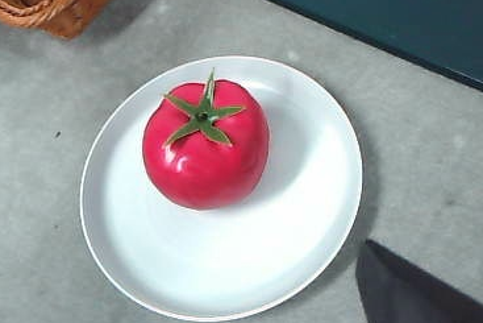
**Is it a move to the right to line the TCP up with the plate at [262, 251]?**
Yes

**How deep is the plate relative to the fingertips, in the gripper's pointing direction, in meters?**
Approx. 0.205 meters

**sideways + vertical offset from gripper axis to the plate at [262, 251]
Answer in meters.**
0.058 meters right, 0.135 meters down

